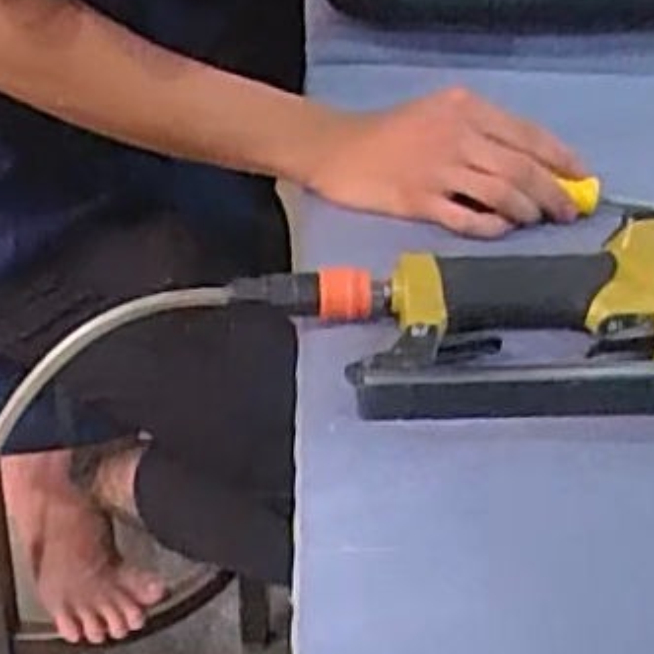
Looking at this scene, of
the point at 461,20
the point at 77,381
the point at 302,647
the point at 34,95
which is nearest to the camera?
the point at 302,647

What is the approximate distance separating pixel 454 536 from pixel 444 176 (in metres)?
0.254

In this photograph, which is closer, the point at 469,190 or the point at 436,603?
the point at 436,603

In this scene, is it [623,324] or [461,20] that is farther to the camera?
[461,20]

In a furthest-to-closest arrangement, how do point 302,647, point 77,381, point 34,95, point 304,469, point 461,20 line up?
point 461,20
point 77,381
point 34,95
point 304,469
point 302,647

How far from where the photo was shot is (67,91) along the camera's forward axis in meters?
0.687

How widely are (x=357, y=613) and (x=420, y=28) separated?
1.965ft

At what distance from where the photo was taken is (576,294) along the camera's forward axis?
2.058 ft

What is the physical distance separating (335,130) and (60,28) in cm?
17.8

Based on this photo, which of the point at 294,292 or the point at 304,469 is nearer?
the point at 304,469

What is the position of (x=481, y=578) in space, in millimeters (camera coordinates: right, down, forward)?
(65, 106, 494)

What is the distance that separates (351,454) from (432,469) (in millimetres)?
40

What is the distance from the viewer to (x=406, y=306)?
61.5 centimetres

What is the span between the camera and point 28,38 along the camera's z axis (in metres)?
0.660

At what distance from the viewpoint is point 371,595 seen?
0.492 m

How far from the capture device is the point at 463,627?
1.552 ft

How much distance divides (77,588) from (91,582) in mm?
15

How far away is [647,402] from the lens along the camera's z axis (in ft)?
1.909

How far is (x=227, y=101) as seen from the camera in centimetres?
71.3

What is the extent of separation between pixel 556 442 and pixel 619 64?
0.499m

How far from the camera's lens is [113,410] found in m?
0.878

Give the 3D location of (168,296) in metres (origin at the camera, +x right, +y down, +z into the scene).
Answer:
(-0.086, -0.017, 0.626)

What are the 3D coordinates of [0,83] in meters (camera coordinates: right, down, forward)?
(-0.195, -0.146, 0.690)
